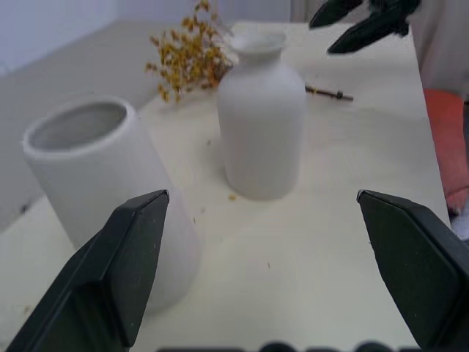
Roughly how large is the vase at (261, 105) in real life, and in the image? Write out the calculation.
Actual size ≈ 13.5 cm
Endpoints: (261, 34), (261, 199)
Size in the image = 199 − 34 = 165 px
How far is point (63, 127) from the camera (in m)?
0.149
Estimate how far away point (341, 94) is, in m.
0.382
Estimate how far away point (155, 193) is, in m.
0.099
